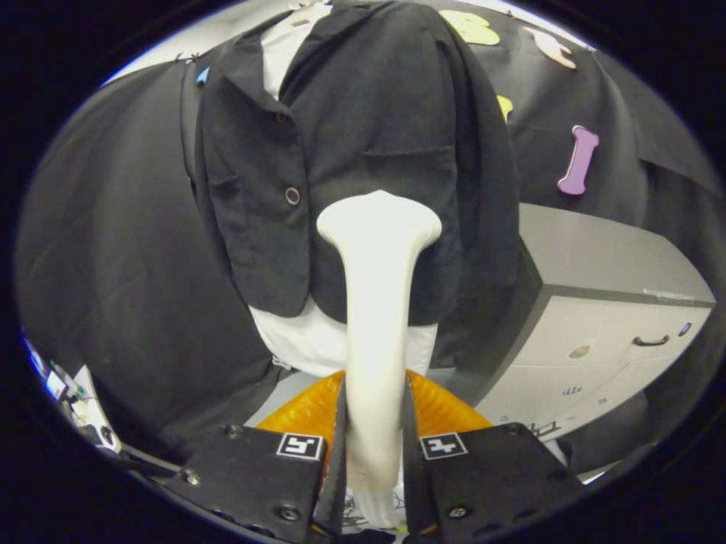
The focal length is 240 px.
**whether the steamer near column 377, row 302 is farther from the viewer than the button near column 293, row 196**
No

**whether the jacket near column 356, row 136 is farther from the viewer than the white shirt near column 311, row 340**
No

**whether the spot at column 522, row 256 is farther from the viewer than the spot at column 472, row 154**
Yes

